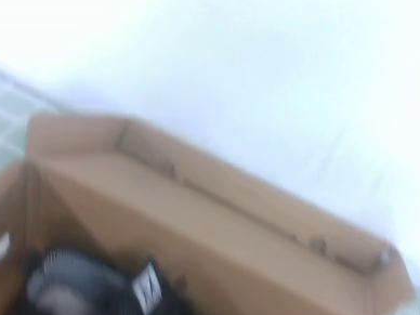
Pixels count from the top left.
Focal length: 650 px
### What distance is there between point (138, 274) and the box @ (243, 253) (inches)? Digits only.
3.7

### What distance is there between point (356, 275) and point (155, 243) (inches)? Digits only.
8.5

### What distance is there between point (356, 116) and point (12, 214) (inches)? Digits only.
12.8

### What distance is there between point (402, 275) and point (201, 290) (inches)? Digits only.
7.0

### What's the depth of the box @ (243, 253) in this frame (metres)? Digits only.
0.562

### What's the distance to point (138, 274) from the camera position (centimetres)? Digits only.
53.2

